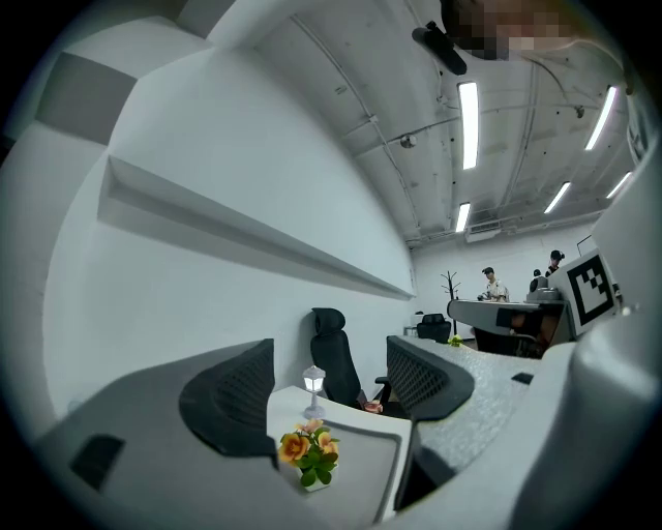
straight-line distance the surface at x=432, y=202 to the surface at x=292, y=293: 359.3 cm
3D dist the surface at x=363, y=260 to the surface at x=457, y=283: 440.3 cm
the surface at x=457, y=283 distance from lens: 398.6 cm
the surface at x=256, y=287 distance from the surface at x=303, y=193: 58.8 cm
the surface at x=432, y=202 vs the surface at x=256, y=287 farther: the surface at x=432, y=202
farther from lens, the surface at x=292, y=293 or the surface at x=245, y=313: the surface at x=292, y=293
